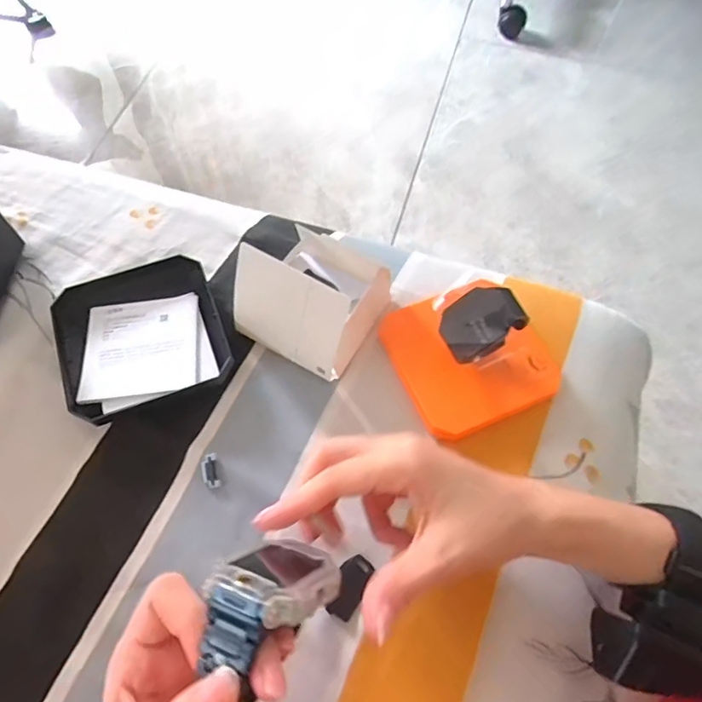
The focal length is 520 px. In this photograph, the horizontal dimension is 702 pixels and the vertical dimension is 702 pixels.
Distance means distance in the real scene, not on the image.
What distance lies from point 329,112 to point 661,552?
0.982 metres

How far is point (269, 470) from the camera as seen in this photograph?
33.0 cm

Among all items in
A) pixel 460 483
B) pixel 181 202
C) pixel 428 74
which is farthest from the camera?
pixel 428 74

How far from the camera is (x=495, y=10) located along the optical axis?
3.689 ft

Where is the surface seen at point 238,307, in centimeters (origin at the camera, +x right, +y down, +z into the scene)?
(-7.5, -2.9, 34.7)

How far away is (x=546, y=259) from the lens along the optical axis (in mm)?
961

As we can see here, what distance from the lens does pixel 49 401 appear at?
345 mm

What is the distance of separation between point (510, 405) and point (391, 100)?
814 mm

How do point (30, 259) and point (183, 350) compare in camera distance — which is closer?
point (183, 350)

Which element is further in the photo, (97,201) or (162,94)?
(162,94)

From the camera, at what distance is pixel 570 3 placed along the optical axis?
1.258 m

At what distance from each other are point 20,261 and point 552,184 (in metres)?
0.861

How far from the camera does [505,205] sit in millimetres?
950

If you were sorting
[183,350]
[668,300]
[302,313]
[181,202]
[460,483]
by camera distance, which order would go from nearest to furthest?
[460,483], [302,313], [183,350], [181,202], [668,300]

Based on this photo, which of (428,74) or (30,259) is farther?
(428,74)

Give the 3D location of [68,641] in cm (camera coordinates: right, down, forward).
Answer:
(-15.7, 16.1, 28.8)

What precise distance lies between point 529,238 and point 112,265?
30.15 inches

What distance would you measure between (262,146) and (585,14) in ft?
2.829

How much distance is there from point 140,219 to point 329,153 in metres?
0.644

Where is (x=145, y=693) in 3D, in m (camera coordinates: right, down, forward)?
(-0.084, 0.140, 0.211)

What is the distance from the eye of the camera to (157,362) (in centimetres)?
35.1

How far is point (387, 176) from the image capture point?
3.142 feet

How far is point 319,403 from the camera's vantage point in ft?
1.154
